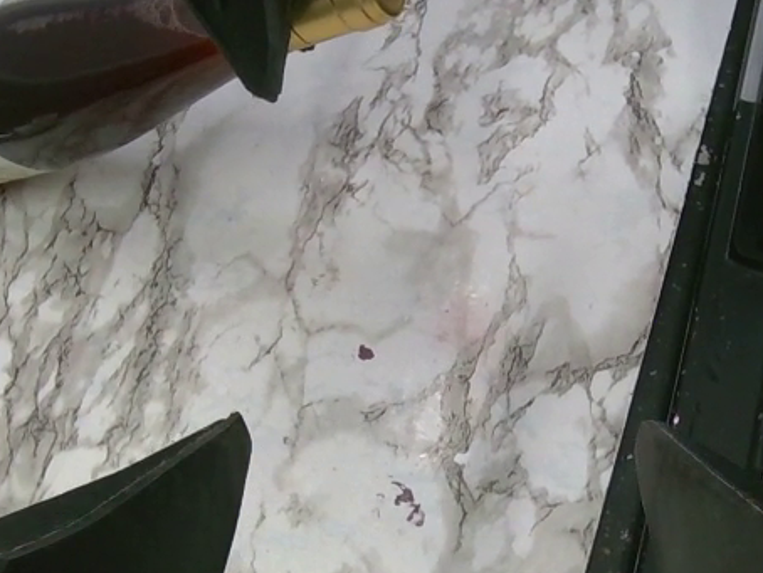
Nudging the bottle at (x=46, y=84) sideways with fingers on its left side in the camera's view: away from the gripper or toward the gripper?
toward the gripper
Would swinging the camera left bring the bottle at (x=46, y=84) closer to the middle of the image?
yes
